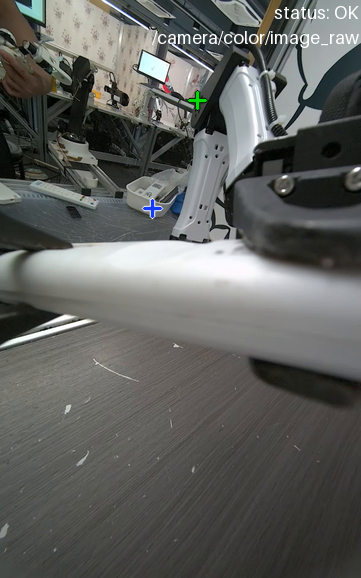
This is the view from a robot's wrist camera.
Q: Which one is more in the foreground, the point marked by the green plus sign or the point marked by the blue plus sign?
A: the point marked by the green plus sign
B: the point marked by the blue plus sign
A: A
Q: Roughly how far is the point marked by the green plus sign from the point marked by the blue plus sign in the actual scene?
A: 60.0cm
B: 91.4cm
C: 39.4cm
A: C
